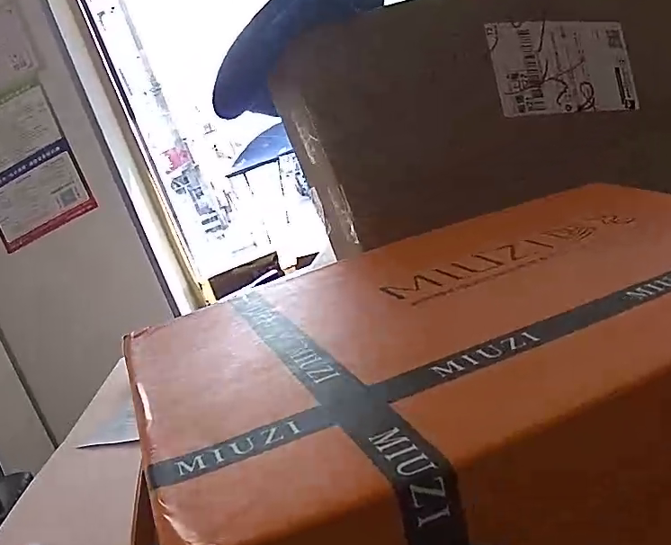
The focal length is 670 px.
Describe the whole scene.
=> An orange box with dark MIUZI-branded bands sits in the foreground, with a larger brown cardboard box behind it. A bright opening to the outdoors is in the background, and printed papers hang on the pale wall to the left.
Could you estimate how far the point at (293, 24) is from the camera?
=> 1.6ft
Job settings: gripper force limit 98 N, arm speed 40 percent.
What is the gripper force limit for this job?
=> The gripper force limit is 98 N.
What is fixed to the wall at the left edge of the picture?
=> It is a printed paper notice or poster.
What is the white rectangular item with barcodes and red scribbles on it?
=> A shipping label
